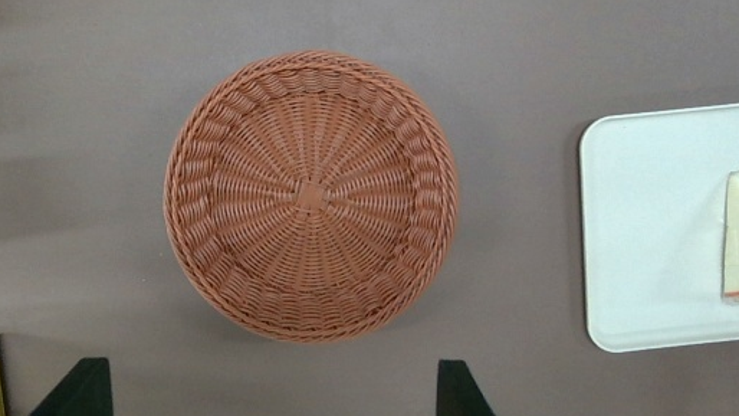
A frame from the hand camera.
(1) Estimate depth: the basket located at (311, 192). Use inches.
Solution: Its depth is about 23.5 in.
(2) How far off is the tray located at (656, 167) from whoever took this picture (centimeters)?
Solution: Somewhere near 60.8 cm.
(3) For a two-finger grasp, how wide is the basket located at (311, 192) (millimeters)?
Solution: I'd say 291 mm.
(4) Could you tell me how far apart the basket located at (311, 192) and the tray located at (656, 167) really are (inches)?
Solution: Roughly 14.9 in in a straight line.
